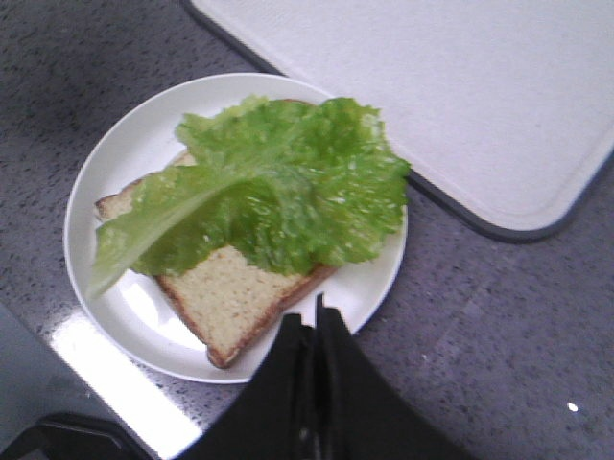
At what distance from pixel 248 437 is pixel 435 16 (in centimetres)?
34.9

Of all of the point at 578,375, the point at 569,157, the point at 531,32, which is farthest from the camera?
the point at 531,32

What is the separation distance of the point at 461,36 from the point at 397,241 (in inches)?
6.88

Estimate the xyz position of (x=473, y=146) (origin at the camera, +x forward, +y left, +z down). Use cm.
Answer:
(30.4, -10.9, -4.7)

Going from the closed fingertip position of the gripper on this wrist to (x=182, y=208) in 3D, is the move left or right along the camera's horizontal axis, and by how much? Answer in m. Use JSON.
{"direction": "left", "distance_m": 0.062}

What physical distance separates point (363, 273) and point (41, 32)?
27.8 cm

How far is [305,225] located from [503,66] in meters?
0.205

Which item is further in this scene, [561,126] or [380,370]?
[561,126]

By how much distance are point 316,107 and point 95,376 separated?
187 mm

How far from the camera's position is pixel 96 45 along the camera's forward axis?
1.083 ft

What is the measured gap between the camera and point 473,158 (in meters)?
0.300

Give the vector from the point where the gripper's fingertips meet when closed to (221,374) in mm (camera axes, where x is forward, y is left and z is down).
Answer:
(114, 43, 43)

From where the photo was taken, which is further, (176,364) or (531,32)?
(531,32)

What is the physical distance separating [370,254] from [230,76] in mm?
146

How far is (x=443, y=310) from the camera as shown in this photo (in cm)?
26.7

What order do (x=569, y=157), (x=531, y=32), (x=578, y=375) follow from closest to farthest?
(x=578, y=375)
(x=569, y=157)
(x=531, y=32)

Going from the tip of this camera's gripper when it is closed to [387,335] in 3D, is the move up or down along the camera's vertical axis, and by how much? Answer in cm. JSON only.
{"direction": "down", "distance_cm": 3.2}

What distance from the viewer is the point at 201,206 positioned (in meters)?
0.236

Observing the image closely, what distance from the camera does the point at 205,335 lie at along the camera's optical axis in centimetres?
23.1

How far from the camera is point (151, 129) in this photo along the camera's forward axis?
291 mm

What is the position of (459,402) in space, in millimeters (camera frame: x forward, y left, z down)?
(247, -80, 95)

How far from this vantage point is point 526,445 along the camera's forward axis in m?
0.240

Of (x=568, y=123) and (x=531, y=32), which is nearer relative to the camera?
(x=568, y=123)

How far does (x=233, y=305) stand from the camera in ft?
0.781

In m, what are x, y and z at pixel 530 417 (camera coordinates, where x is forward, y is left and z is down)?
(0.246, -0.116, 0.102)

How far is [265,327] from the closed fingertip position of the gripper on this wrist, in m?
0.126

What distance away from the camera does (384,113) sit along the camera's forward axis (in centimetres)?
31.1
